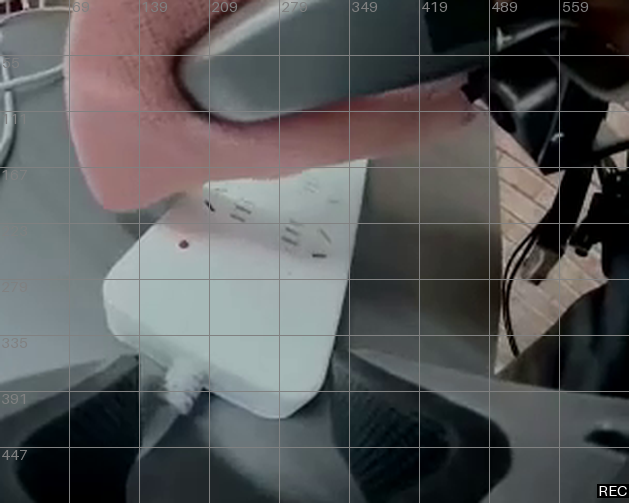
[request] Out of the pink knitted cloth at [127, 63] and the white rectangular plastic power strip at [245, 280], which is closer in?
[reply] The pink knitted cloth.
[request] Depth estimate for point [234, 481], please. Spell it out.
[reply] Four inches.
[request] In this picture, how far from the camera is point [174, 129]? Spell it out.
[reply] Four inches.
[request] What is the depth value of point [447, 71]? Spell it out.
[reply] Three inches.
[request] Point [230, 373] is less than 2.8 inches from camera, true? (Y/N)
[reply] N.
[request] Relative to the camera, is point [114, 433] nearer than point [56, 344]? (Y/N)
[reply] Y.
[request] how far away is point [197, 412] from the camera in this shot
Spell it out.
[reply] Four inches.
